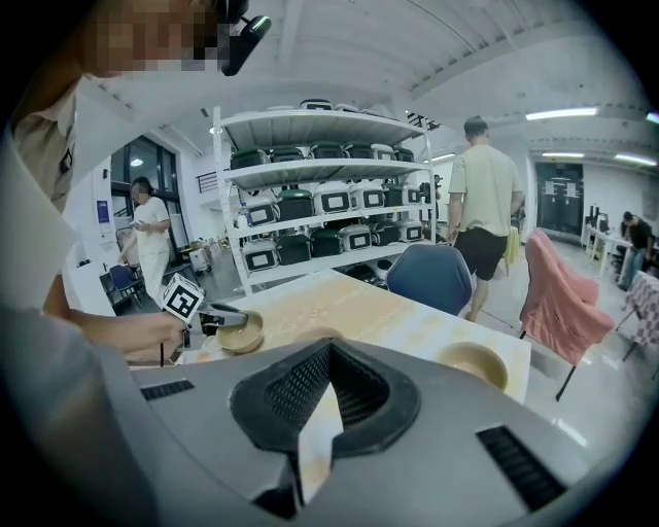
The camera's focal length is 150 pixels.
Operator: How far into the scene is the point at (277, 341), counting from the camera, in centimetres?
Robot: 35.3 centimetres
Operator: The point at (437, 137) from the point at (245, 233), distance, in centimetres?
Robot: 552.0 centimetres
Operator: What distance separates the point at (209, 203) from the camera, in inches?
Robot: 238.6 inches
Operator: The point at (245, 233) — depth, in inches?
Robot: 39.6 inches
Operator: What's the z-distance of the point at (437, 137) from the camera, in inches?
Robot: 129.6 inches
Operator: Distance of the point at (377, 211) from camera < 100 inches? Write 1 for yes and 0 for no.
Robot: 1
